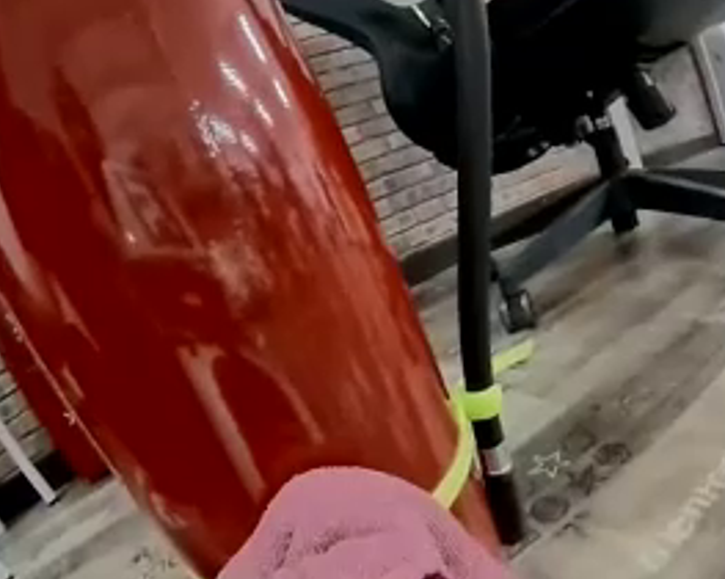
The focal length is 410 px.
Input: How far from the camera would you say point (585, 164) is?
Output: 1594 millimeters.
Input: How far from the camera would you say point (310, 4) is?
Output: 846 millimeters.
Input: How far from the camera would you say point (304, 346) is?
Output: 113 millimeters.
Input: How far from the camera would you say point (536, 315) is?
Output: 643 millimeters.
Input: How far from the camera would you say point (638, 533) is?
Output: 209 millimeters.
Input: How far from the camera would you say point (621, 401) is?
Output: 350 millimeters.
